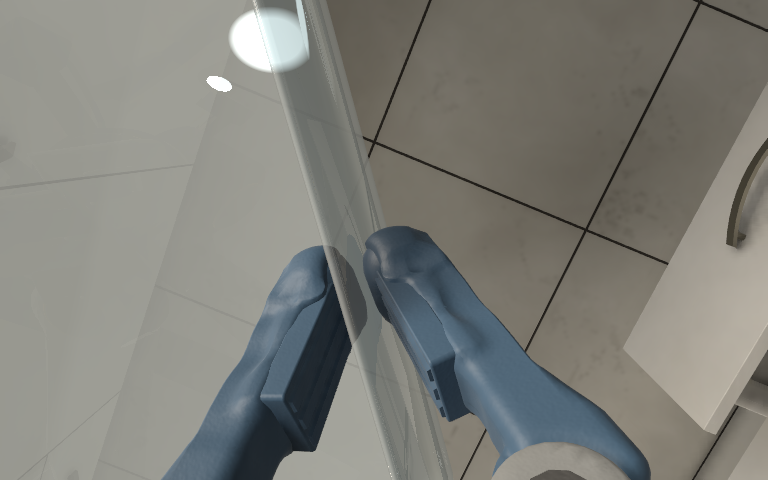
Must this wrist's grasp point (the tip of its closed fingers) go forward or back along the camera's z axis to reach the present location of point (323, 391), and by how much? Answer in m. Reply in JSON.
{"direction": "back", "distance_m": 0.023}

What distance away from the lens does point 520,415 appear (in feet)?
0.237

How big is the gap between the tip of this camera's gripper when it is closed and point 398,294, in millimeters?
24

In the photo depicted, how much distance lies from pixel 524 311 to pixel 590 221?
0.816 feet

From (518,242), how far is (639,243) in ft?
0.866

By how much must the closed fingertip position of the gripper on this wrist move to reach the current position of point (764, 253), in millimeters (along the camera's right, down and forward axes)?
(446, 8, 475)

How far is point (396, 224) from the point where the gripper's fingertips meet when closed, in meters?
1.039

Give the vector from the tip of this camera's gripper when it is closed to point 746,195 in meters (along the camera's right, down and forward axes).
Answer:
(0.445, -0.062, 0.503)

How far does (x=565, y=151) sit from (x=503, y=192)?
15.6cm

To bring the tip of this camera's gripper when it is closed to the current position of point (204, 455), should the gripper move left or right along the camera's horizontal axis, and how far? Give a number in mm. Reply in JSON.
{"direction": "left", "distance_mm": 24}

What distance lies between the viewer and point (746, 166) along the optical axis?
691 millimetres

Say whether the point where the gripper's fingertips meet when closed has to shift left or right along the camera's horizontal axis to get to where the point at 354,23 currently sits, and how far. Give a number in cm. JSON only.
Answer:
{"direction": "left", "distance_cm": 5.7}

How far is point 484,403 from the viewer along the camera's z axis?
0.078 metres

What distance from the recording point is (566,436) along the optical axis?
0.224 ft

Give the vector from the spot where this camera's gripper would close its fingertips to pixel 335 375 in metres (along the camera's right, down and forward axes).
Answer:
(-0.005, 0.020, -0.019)

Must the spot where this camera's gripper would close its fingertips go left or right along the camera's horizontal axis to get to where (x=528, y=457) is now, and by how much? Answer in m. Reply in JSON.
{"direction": "right", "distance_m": 0.023}

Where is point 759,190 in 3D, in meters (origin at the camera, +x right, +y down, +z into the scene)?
(0.472, -0.062, 0.648)

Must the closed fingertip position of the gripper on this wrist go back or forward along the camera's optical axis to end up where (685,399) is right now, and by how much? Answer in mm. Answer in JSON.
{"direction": "forward", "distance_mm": 506}

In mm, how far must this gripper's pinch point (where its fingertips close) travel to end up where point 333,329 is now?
20

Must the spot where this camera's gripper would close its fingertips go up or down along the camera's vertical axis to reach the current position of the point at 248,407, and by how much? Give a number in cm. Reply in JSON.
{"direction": "down", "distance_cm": 2.1}
